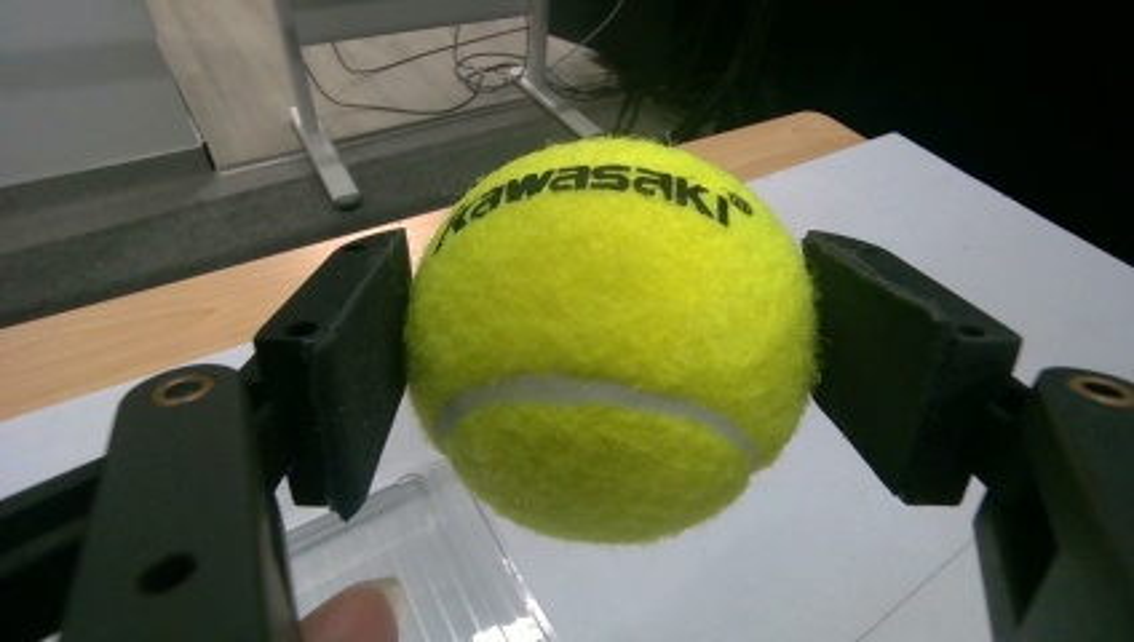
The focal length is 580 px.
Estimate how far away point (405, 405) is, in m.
0.32
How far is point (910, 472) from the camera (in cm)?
8.3
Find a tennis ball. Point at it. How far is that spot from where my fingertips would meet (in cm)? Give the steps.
Where the fingertips would meet: pixel (592, 296), depth ~ 10.8 cm
Tennis ball: pixel (611, 333), depth ~ 8.0 cm
Forward = object depth - fingertip depth = 8.0 - 10.8 = -2.8 cm
Right of the fingertips ~ 0.1 cm
Down from the fingertips ~ 0.6 cm
Total distance = sqrt(forward**2 + right**2 + down**2) = sqrt((-2.8)**2 + 0.1**2 + 0.6**2) = 2.9 cm
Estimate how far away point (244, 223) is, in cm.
147.0
